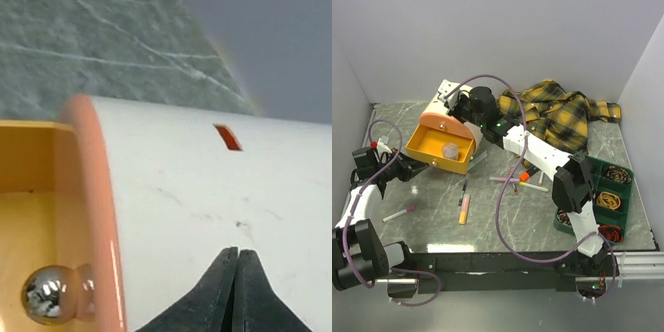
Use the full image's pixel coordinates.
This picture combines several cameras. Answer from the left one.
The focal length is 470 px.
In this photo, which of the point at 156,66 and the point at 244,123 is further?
the point at 156,66

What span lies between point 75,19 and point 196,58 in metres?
0.139

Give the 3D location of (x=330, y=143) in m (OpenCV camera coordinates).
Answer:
(0.082, -0.012, 0.229)

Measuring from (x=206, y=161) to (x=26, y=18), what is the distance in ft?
1.318

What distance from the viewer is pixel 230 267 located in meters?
0.123

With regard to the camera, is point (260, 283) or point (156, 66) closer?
point (260, 283)

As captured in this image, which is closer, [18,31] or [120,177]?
[120,177]

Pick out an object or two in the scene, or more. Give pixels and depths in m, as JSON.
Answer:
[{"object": "cream drawer box", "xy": [324, 222], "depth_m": 0.189}]

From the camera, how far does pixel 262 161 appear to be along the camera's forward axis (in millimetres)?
203

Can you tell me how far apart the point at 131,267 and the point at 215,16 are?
0.495 metres

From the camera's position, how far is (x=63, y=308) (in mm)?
182

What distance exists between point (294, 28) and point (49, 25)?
256 mm

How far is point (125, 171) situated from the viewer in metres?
0.176

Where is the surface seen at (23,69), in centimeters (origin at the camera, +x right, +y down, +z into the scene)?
(-13.5, -9.3, 49.9)

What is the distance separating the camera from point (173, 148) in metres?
0.194

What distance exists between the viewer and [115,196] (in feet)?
0.550

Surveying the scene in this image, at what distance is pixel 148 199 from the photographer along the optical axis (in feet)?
0.560

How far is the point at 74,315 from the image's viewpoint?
0.606ft
